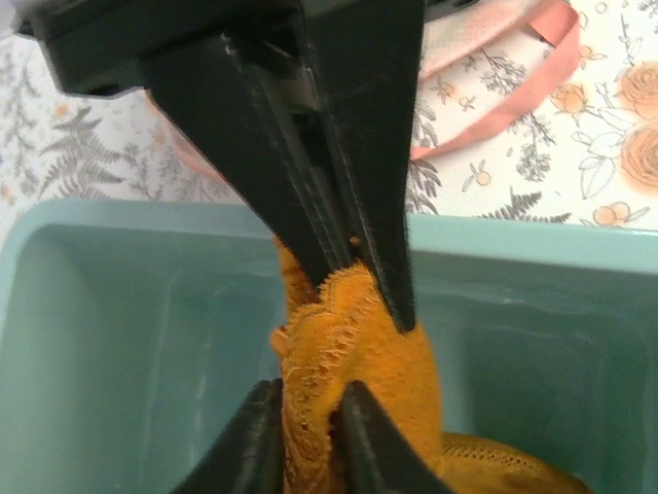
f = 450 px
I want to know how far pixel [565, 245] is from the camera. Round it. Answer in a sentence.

Pixel [565, 245] is at a depth of 0.12 m.

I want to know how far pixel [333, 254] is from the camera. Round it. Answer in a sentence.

Pixel [333, 254] is at a depth of 0.10 m.

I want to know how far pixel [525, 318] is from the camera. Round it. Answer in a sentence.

Pixel [525, 318] is at a depth of 0.26 m.

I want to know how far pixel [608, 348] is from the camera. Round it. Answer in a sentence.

Pixel [608, 348] is at a depth of 0.23 m.

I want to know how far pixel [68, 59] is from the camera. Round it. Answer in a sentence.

Pixel [68, 59] is at a depth of 0.08 m.

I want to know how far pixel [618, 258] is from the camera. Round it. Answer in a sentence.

Pixel [618, 258] is at a depth of 0.12 m.

